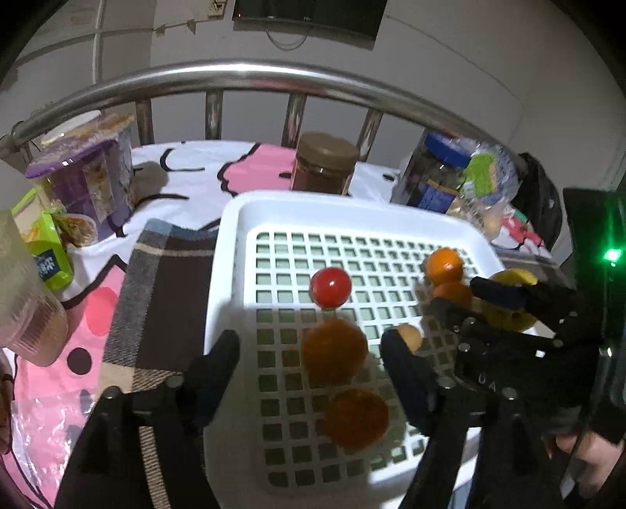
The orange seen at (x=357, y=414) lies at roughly 10.4cm from the camera.
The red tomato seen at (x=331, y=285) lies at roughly 16.0cm from the camera.
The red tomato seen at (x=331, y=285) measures 2.9cm across.
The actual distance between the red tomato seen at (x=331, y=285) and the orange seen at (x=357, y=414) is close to 8.5cm.
